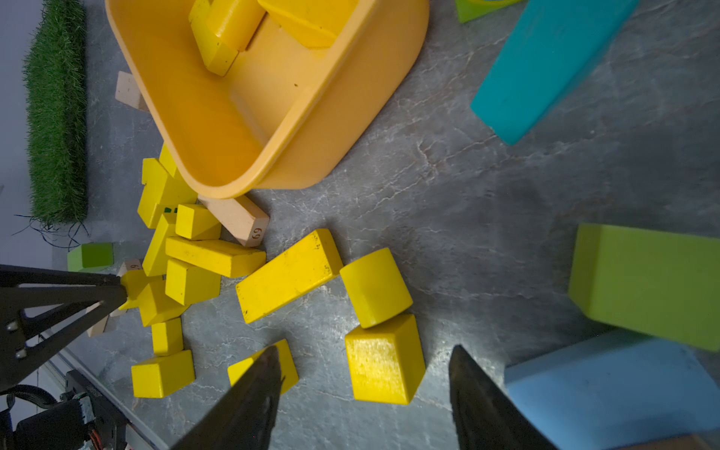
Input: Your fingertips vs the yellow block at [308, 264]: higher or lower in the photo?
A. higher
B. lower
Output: B. lower
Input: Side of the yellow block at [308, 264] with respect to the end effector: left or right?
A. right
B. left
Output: B. left
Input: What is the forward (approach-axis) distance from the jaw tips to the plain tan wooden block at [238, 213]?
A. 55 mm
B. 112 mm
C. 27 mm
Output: B. 112 mm
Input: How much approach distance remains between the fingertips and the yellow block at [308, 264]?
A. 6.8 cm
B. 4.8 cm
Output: A. 6.8 cm
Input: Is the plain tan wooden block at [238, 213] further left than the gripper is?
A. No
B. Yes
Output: B. Yes
